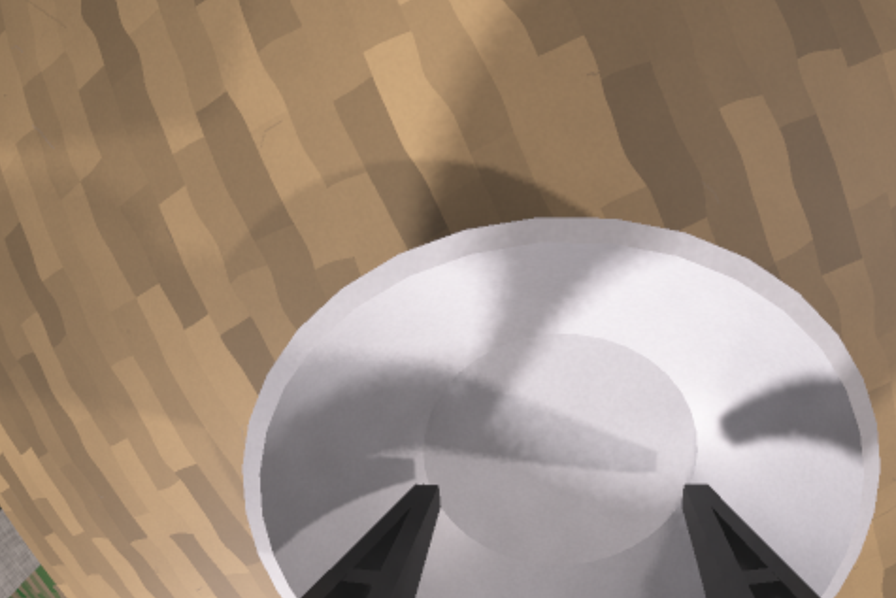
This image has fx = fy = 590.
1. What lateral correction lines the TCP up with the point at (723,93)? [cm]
right by 2.7cm
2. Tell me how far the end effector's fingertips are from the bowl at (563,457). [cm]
0.9cm
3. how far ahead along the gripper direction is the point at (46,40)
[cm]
0.6cm
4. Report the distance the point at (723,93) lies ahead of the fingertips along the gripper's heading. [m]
0.010m
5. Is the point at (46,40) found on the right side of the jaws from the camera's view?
no
